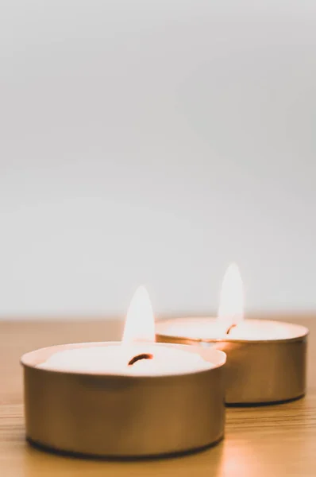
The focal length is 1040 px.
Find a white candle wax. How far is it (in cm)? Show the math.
Pixel: (123, 357)
Edge pixels: (37, 365), (217, 363)
Apparent span = √((217 − 37)² + (365 − 363)²) = 180 px
Real span ≈ 3.6 cm
Distance from the camera = focal length × real span ÷ apparent span = 1040 × 3.6 ÷ 180 = 20.8 cm
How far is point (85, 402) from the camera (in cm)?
18.9
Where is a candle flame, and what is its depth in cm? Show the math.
Pixel: (232, 297)
Edge pixels: (229, 327), (233, 263)
Apparent span = √((233 − 229)² + (327 − 263)²) = 64 px
Real span ≈ 1.7 cm
Distance from the camera = focal length × real span ÷ apparent span = 1040 × 1.7 ÷ 64 = 27.6 cm
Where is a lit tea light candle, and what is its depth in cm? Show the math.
Pixel: (125, 393)
Edge pixels: (25, 395), (223, 390)
Apparent span = √((223 − 25)² + (395 − 390)²) = 198 px
Real span ≈ 3.7 cm
Distance from the camera = focal length × real span ÷ apparent span = 1040 × 3.7 ÷ 198 = 19.4 cm
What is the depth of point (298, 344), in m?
0.238
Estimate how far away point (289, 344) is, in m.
0.236
